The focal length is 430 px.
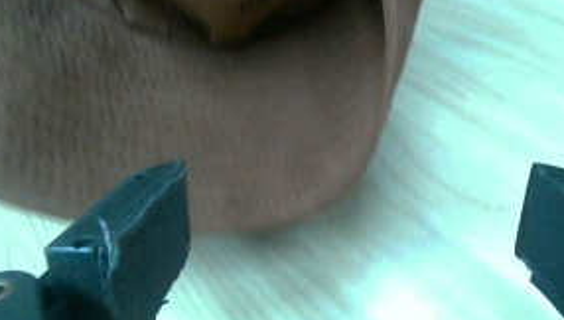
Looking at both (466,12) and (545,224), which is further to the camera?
(466,12)

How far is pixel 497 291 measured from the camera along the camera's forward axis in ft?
0.647

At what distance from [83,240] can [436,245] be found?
19.0cm

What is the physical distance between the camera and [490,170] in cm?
24.6

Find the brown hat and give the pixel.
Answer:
(139,80)

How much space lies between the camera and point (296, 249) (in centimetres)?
22.6

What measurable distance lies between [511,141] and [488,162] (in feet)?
0.087

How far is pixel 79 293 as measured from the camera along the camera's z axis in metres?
0.067

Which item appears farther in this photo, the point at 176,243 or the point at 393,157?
the point at 393,157

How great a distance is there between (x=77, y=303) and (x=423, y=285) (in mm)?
174

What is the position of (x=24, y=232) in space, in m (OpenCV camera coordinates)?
(-0.146, 0.041, 0.253)

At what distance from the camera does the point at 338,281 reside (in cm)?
21.1

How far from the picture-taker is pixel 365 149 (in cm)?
18.2

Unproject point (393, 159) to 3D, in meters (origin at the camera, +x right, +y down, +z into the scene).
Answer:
(0.069, -0.001, 0.261)

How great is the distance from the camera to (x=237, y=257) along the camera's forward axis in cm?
22.7

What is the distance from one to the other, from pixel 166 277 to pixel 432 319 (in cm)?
14.9

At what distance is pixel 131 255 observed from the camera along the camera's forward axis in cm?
7.2

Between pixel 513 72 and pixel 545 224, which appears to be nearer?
pixel 545 224
